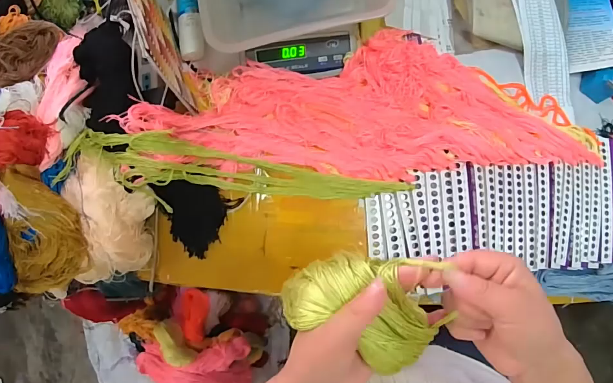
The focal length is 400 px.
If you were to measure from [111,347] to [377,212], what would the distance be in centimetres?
110.4

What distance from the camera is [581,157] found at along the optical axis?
1.945 ft

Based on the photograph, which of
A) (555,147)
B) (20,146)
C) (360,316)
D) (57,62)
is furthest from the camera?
(555,147)

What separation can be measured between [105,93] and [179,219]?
230 millimetres

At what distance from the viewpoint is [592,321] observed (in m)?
1.162

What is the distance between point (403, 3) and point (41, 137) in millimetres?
617

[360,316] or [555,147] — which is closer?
[360,316]

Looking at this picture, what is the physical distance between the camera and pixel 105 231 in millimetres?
525

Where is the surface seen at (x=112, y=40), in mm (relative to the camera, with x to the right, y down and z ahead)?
(-301, -227, 526)

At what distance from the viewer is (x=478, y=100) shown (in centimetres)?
61.8

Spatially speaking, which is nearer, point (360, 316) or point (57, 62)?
point (360, 316)

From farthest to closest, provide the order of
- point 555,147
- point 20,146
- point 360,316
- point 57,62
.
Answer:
point 555,147, point 57,62, point 20,146, point 360,316

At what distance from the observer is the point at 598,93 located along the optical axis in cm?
62.4

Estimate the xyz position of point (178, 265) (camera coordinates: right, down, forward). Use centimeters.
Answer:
(-21.6, 12.5, 63.9)

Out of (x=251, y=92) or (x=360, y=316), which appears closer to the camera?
(x=360, y=316)

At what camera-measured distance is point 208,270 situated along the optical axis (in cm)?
64.0

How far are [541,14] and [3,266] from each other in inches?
39.54

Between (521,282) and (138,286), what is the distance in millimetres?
595

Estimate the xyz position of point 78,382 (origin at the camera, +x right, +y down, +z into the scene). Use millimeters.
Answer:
(-873, 720, 1194)

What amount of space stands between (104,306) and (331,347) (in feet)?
2.744

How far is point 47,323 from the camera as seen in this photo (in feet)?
3.966

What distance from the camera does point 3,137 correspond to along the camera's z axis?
0.423 m

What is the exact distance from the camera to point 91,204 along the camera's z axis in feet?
1.713
